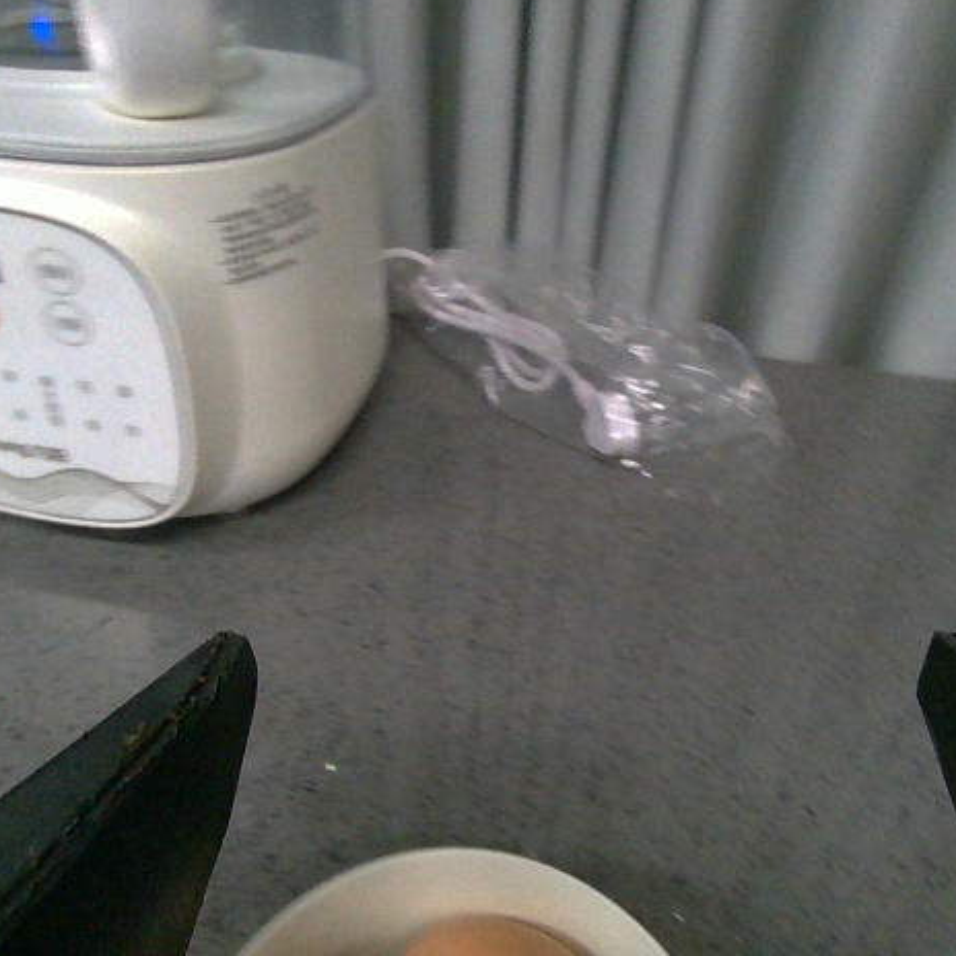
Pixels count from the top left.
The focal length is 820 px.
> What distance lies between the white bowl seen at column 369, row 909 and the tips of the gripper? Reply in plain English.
0.132 m, roughly.
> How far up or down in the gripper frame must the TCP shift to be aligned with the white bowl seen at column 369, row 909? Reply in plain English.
You'd move 0.119 m down.
